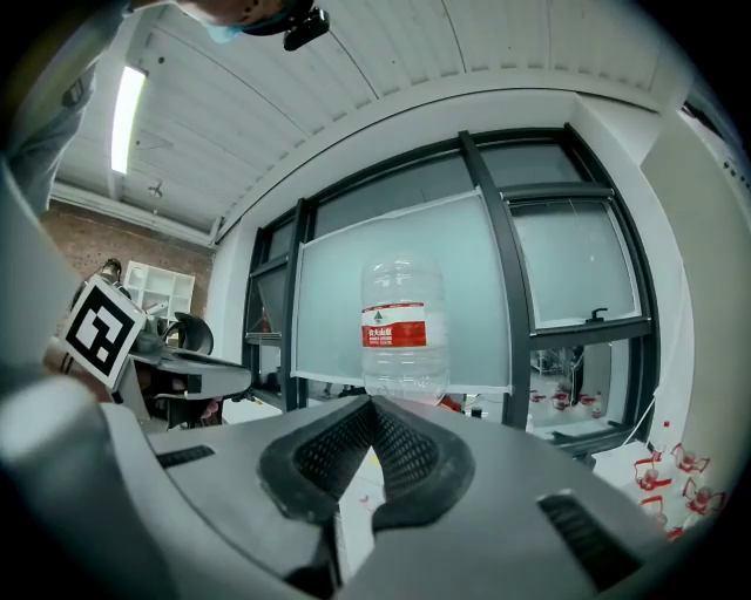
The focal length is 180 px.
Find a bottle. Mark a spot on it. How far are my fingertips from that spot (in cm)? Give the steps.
Where the fingertips would meet: at (364, 389), depth: about 10.7 cm
Bottle: at (405, 340), depth: about 37.8 cm
Ahead = object depth - fingertip depth = 37.8 - 10.7 = 27.1 cm
Right of the fingertips: about 7.2 cm
Down from the fingertips: about 2.0 cm
Total distance = sqrt(ahead^2 + right^2 + down^2) = sqrt(27.1^2 + 7.2^2 + 2.0^2) = 28.1 cm
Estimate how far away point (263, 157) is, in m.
1.280
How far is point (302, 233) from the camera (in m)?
1.609
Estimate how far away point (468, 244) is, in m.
0.923
